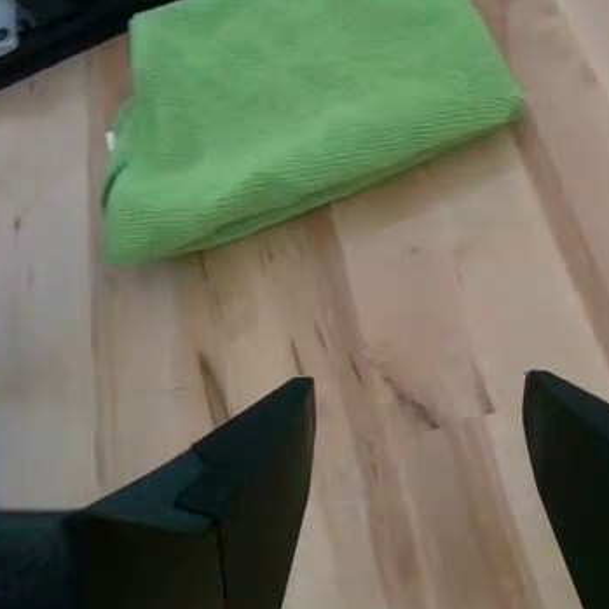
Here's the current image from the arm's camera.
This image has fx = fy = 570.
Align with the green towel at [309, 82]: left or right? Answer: Left
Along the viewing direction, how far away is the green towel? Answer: 0.282 meters
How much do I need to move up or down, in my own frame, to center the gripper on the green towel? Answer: 0.063 meters up
